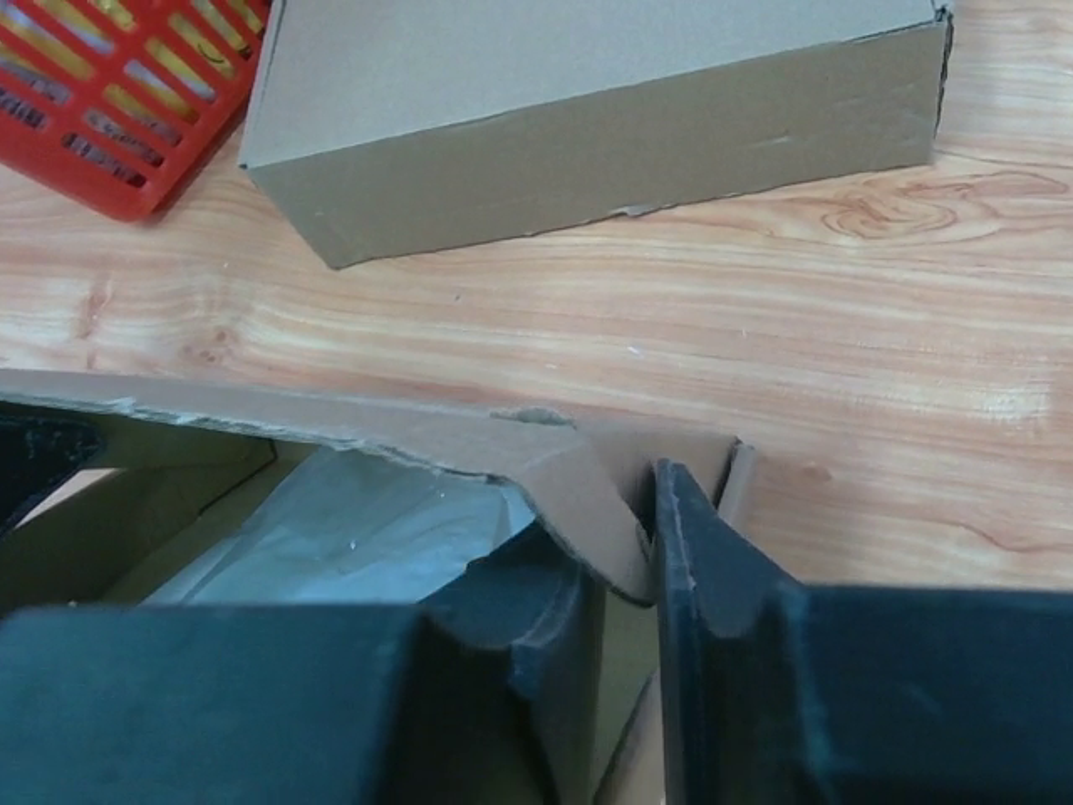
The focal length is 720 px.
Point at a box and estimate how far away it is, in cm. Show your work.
Position in the image: (461, 124)
Endpoints: (245, 133), (933, 133)
Apparent size = 933 − 245 = 688 px
Real size ≈ 26.1 cm
Depth = focal length × real size / apparent size = 720 × 26.1 / 688 = 27.3 cm
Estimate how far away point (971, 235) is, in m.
0.252
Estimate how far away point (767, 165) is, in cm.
26.8
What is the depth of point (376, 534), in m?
0.266
